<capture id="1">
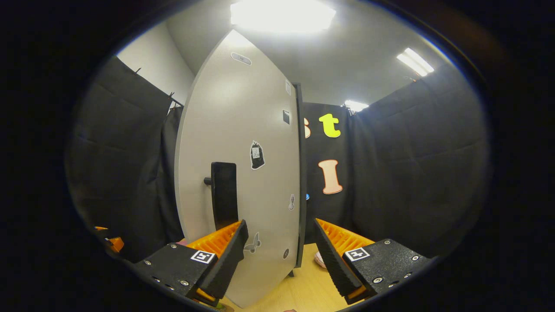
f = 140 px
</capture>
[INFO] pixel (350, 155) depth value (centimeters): 107.1
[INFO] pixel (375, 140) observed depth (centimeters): 88.0
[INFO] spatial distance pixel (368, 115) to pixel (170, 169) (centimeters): 182.2
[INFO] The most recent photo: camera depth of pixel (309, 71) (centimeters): 170.1
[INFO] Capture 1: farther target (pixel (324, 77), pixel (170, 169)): pixel (324, 77)
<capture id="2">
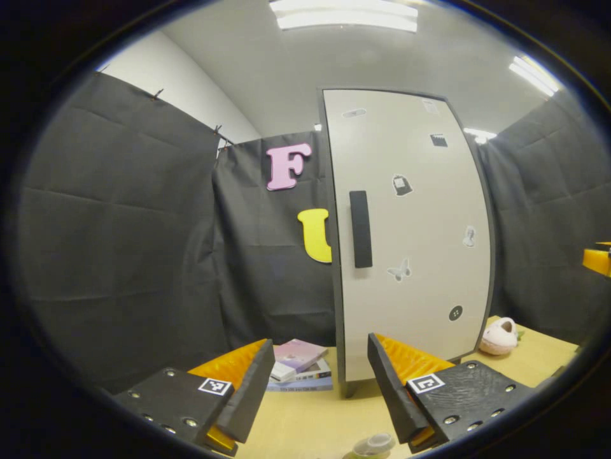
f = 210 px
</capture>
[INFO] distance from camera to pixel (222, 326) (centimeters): 87.0
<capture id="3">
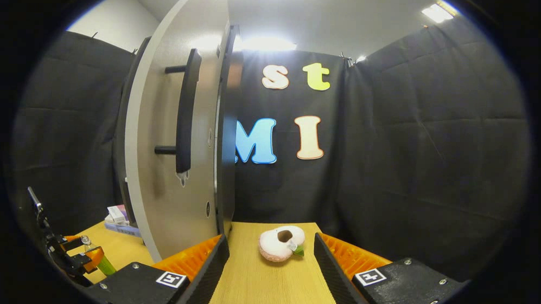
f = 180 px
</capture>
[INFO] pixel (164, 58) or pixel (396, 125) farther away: pixel (396, 125)
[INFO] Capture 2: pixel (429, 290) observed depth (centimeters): 32.9
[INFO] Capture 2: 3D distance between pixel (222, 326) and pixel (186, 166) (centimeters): 97.2
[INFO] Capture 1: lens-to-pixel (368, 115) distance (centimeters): 96.1
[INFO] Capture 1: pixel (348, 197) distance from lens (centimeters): 95.0
